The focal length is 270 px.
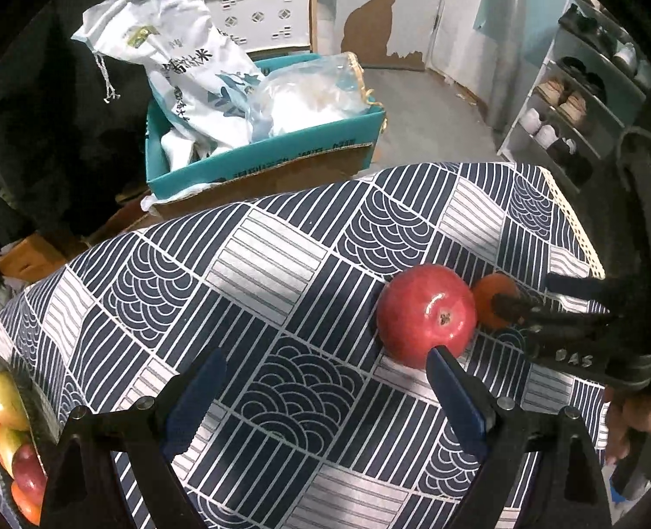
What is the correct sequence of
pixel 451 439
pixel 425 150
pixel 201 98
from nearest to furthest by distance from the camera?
pixel 451 439 → pixel 201 98 → pixel 425 150

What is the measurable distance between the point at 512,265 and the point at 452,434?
0.581 feet

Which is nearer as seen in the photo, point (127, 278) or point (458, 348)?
point (458, 348)

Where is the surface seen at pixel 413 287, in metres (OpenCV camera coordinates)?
(0.052, 0.014, 0.153)

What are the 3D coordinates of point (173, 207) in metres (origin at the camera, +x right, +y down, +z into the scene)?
(-0.207, -0.080, 0.316)

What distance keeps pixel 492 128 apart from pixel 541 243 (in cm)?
120.1

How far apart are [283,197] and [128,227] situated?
0.55m

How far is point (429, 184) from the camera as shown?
24.3 cm

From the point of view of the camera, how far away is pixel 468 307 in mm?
151

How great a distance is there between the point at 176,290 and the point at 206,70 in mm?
321

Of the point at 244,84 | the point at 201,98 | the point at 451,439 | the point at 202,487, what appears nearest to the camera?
the point at 202,487

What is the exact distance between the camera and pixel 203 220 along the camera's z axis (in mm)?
205

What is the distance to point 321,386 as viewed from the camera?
0.583 ft

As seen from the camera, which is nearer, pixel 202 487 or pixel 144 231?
pixel 202 487

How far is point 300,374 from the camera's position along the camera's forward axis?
0.591 feet

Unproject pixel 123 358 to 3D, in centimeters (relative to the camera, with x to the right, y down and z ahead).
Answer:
(-15.7, 7.2, 15.4)

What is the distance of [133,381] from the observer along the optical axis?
14.9 cm

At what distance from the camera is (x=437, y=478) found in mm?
142

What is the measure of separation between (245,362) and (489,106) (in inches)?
57.66

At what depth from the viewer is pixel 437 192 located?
24.2 cm

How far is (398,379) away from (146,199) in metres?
0.37

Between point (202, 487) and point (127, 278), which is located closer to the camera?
point (202, 487)

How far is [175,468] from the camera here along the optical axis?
0.13 meters
